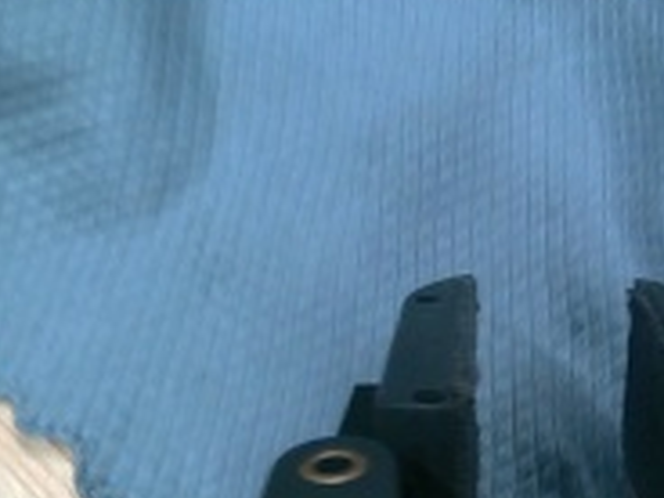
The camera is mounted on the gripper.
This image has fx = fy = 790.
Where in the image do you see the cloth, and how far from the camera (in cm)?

(322, 88), 13.5 cm

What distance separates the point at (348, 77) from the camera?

13.6 cm

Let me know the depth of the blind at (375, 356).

There isn't a blind in this view.

